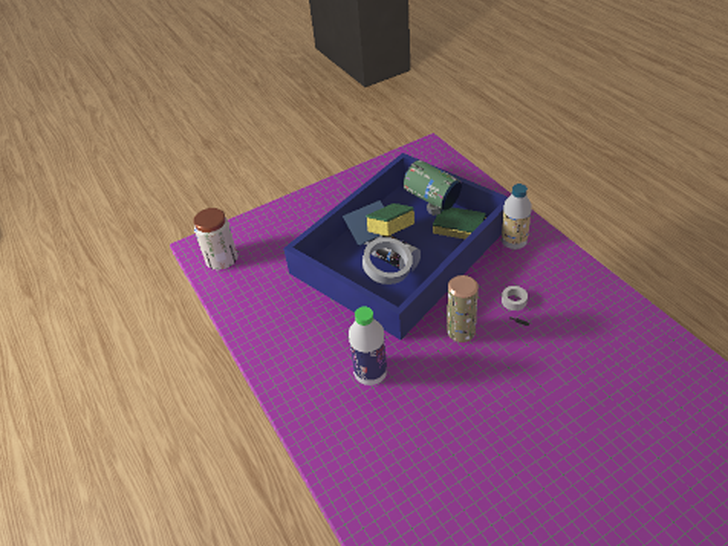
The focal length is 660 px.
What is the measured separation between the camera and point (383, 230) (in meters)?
1.346

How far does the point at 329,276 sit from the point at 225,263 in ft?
0.854

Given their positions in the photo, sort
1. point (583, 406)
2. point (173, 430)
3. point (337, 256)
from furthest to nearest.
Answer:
1. point (173, 430)
2. point (337, 256)
3. point (583, 406)

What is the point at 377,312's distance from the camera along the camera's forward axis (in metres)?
1.260

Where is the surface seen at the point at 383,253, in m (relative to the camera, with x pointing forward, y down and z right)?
(1.371, -0.042, 0.040)

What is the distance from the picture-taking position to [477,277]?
4.462 ft

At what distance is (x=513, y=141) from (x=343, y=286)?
180.4cm

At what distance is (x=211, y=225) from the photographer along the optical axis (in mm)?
1347

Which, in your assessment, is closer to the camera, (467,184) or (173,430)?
(467,184)

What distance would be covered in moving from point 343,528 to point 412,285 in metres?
0.506

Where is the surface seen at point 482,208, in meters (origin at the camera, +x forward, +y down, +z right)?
(1.471, -0.144, 0.265)

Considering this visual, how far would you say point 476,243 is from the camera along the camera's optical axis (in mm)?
1353

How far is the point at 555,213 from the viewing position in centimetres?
250.2

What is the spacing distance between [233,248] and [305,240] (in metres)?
0.162

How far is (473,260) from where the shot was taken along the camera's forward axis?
1379 mm

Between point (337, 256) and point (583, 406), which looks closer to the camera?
point (583, 406)

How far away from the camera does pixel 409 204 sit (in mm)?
1533
